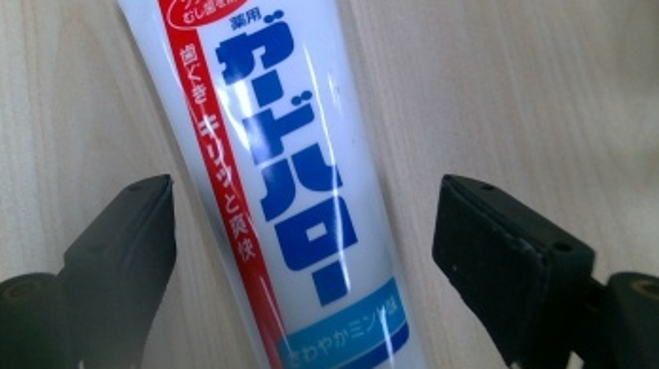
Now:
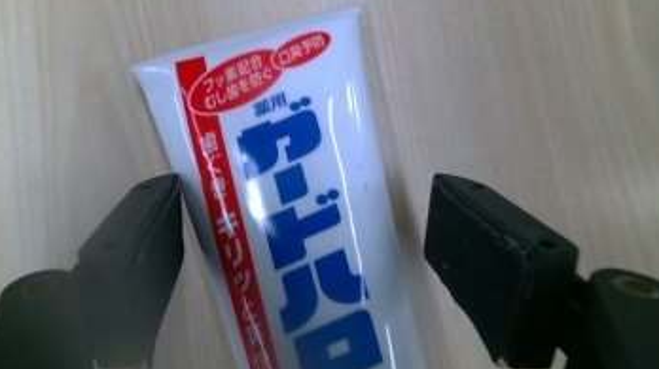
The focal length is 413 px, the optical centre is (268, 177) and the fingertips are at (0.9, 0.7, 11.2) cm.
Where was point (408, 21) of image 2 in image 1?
out of view
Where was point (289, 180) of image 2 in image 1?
[266, 84]
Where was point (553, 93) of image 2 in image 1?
[510, 15]
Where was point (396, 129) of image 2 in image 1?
[366, 52]
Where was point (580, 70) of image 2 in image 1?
out of view
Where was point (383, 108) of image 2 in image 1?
[353, 32]
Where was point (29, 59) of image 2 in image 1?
out of view
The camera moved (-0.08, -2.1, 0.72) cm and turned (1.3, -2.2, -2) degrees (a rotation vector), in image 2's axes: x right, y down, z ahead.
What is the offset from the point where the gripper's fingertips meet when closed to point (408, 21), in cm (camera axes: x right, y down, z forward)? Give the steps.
Match in image 1: out of view, so can't triangulate
Depth ≈ 12.1 cm
Right of the camera = (x - centre x) * depth / focal length = (408 - 268) * 12.1 / 413 = 4.1 cm
Down from the camera = (y - centre y) * depth / focal length = (21 - 177) * 12.1 / 413 = -4.6 cm
From the fingertips = (right, down, depth) - fingertips = (4.1, -4.6, 12.1) - (0.9, 0.7, 11.2) = (3.2, -5.3, 0.9) cm
Between the fingers? no
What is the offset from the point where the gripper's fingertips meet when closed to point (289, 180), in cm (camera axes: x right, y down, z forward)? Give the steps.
Match in image 1: (266, 84)
Lens distortion: small
With the camera's turn undone = (266, 84) rotated by (-1.3, 2.2, 2) degrees = (285, 94)
Disparity in y = 94 - 180 = -86 px
Pixels from centre = 94 - 177 = -83 px
Depth = (focal length * move down - pixels from centre * move ahead) / disparity = (413 * (-2.1) - (-83) * 0.72) / (-86) = (-867.3 - (-59.76)) / (-86) = -807.54 / (-86) = 9.4 cm
Right of the camera = (x - centre x) * depth / focal length = (289 - 268) * 9.4 / 413 = 0.5 cm
Down from the camera = (y - centre y) * depth / focal length = (180 - 177) * 9.4 / 413 = 0.1 cm
From the fingertips = (right, down, depth) - fingertips = (0.5, 0.1, 9.4) - (0.9, 0.7, 11.2) = (-0.4, -0.6, -1.8) cm
Between the fingers? maybe
